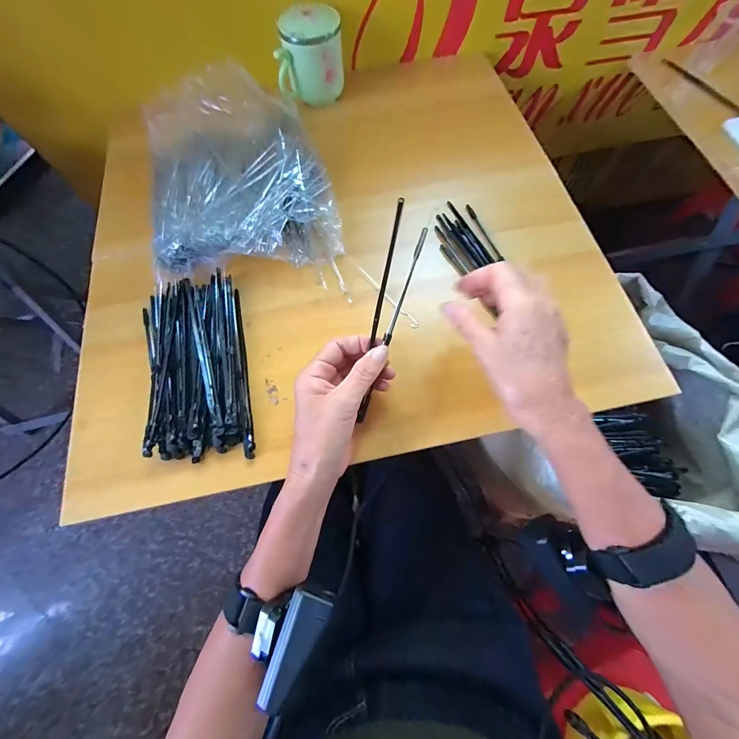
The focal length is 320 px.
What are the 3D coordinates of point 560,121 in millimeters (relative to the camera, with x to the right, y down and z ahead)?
(392, -507, 649)

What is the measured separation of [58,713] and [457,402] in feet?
3.33

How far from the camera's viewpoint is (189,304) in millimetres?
348

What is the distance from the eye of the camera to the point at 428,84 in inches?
19.08

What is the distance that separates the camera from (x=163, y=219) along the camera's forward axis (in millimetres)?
373

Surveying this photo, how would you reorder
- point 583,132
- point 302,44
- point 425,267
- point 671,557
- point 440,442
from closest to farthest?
point 671,557 → point 440,442 → point 425,267 → point 302,44 → point 583,132

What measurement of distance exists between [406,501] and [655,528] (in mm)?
271

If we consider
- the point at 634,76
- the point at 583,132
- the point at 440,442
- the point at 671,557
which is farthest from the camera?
the point at 583,132

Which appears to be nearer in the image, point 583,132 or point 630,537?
point 630,537

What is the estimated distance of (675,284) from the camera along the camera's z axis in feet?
2.35

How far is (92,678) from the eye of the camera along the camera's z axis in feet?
2.13

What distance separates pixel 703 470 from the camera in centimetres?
43.2

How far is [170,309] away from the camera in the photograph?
13.66 inches

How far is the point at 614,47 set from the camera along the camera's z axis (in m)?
0.54

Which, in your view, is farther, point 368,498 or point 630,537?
point 368,498

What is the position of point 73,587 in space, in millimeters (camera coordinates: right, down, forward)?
(-652, 480, 698)

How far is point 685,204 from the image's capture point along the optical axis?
33.70 inches

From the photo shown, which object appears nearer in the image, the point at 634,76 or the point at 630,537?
the point at 630,537

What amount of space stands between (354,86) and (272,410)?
51.5 cm

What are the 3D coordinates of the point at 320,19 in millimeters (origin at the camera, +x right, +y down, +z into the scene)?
(-62, -446, 405)

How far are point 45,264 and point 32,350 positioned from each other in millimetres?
440

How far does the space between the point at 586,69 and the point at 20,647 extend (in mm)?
1600

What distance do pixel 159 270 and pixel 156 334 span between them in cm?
7.5
